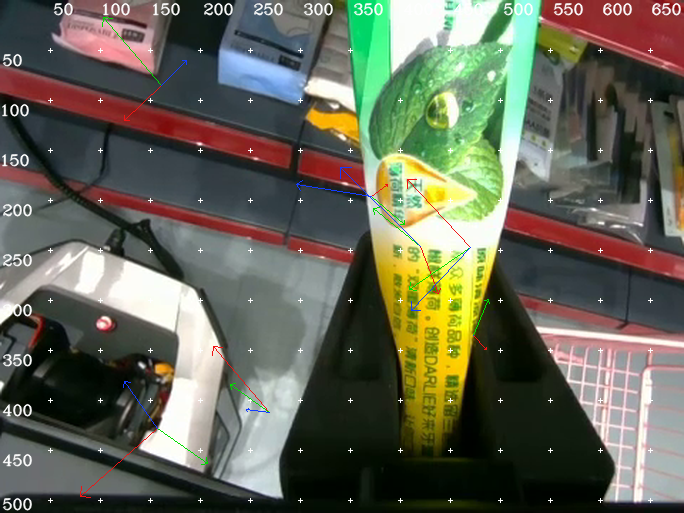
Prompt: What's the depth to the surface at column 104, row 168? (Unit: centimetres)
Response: 104.8 centimeters

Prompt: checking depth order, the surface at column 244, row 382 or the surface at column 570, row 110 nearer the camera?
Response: The surface at column 570, row 110

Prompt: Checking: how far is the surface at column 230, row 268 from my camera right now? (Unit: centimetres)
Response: 116.4 centimeters

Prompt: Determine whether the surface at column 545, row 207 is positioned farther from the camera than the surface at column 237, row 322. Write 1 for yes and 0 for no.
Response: 0

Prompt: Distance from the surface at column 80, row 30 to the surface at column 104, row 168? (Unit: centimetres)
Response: 45.8 centimeters

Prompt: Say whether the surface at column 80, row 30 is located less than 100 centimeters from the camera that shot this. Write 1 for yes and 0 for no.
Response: 1

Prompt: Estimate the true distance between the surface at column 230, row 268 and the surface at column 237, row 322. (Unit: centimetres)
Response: 13.3 centimeters

